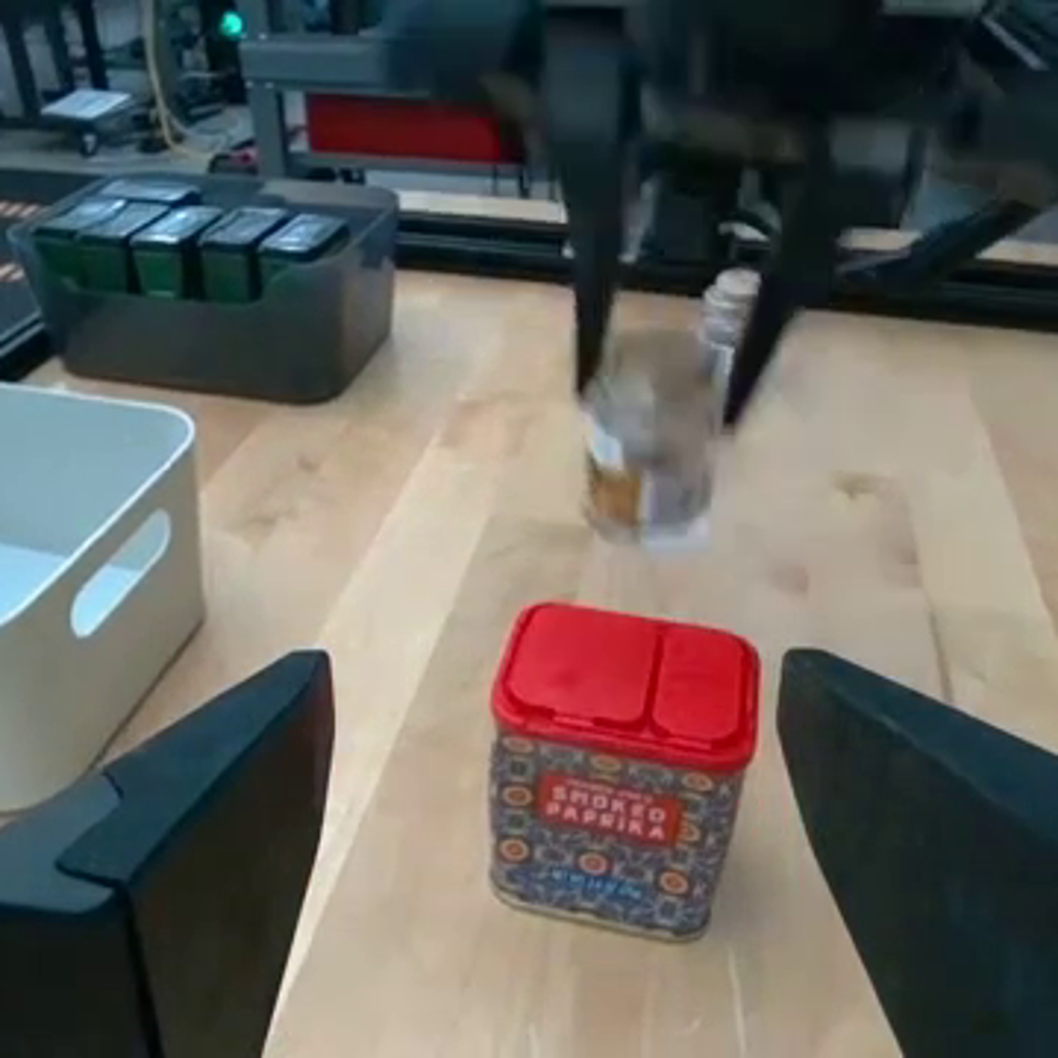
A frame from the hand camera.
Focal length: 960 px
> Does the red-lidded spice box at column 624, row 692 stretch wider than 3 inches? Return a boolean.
False
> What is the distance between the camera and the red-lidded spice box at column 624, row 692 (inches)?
Approximately 9 inches
